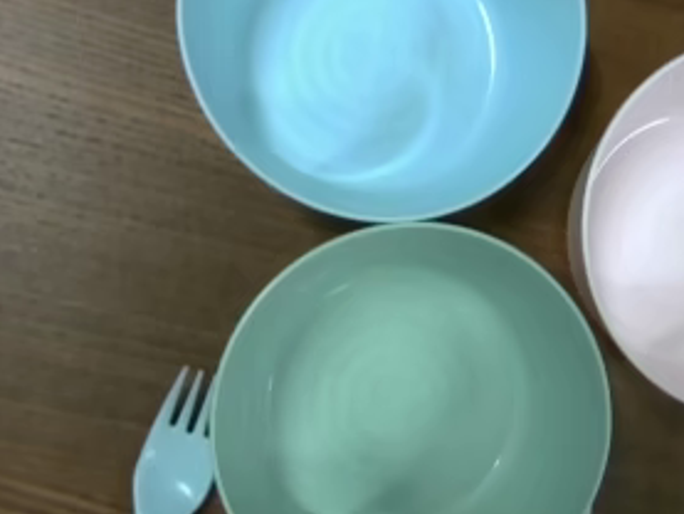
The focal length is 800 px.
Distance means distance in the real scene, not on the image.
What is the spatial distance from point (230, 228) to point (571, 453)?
5.28 inches

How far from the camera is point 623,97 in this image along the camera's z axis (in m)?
0.286

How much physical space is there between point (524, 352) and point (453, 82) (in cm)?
9.6

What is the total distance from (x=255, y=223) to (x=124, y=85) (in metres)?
0.063

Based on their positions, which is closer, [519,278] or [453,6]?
[519,278]

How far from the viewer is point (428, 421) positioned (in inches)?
10.94

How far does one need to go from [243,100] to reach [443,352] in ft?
0.358

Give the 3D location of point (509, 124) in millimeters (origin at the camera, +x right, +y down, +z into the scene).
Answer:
(55, -43, 261)

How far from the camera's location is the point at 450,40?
0.279 meters

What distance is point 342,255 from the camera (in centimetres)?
24.3

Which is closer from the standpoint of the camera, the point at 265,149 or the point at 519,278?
the point at 519,278

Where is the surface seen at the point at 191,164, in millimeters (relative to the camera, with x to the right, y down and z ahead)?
(-50, -31, 275)

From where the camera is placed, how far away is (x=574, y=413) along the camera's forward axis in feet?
0.820

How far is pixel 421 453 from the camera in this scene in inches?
10.93

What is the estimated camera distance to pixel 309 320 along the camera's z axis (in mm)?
274

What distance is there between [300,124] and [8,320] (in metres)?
0.116

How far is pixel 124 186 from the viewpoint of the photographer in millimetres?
274

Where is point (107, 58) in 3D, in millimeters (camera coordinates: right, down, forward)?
(-77, -66, 274)

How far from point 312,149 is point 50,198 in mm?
88

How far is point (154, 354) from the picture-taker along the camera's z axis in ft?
0.897
